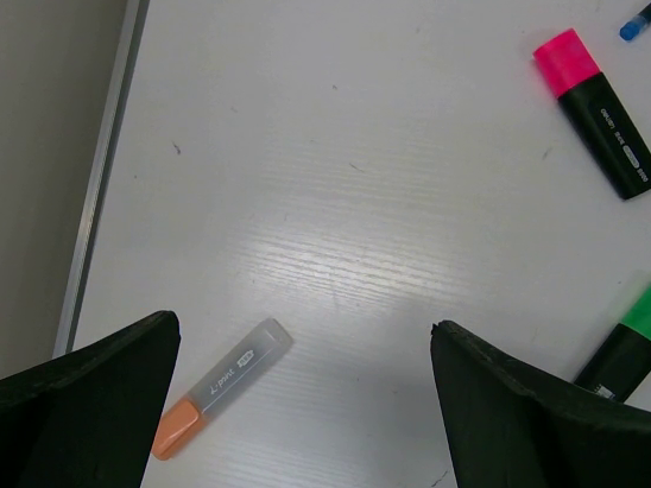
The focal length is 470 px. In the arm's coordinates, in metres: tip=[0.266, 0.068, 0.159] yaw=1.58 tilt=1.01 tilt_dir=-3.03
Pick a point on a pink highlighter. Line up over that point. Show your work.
Pink highlighter: pixel (583, 92)
Going straight down, the gripper lands at: (351, 327)
Error right in the picture ≈ 0.138 m
Error up in the picture ≈ 0.136 m
Picture right, in the arm's axes = (cos(yaw), sin(yaw)) = (cos(1.58), sin(1.58)) = (-0.009, 1.000)
Picture up, in the arm's axes = (-sin(yaw), cos(yaw)) = (-1.000, -0.009)
Move = error right · picture right + error up · picture up = 0.138 · (-0.009, 1.000) + 0.136 · (-1.000, -0.009) = (-0.137, 0.137) m
Target = tip + move = (0.266, 0.068) + (-0.137, 0.137) = (0.129, 0.205) m
Distance to move = √((-0.137)² + 0.137²) = 0.194 m
Lined up already (within 0.02 m)? 0.194 ≥ 0.02, so no
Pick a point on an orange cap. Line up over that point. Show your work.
Orange cap: pixel (182, 420)
Going straight down, the gripper lands at: (351, 327)
Error right in the picture ≈ -0.106 m
Error up in the picture ≈ -0.059 m
Picture right, in the arm's axes = (cos(yaw), sin(yaw)) = (cos(1.58), sin(1.58)) = (-0.009, 1.000)
Picture up, in the arm's axes = (-sin(yaw), cos(yaw)) = (-1.000, -0.009)
Move = error right · picture right + error up · picture up = -0.106 · (-0.009, 1.000) + (-0.059) · (-1.000, -0.009) = (0.060, -0.105) m
Target = tip + move = (0.266, 0.068) + (0.060, -0.105) = (0.326, -0.037) m
Distance to move = √(0.060² + (-0.105)²) = 0.121 m
Lined up already (within 0.02 m)? 0.121 ≥ 0.02, so no
